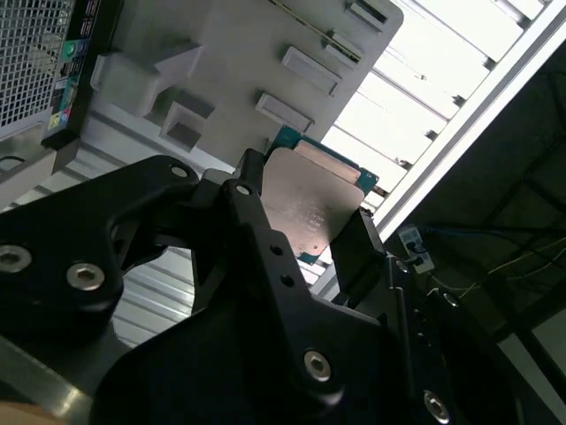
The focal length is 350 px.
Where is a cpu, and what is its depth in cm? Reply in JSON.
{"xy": [310, 203], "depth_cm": 14.4}
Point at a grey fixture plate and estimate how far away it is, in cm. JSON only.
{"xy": [239, 43], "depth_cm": 31.6}
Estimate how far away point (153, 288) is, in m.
0.476
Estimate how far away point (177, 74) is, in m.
0.284
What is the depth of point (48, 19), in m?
0.243
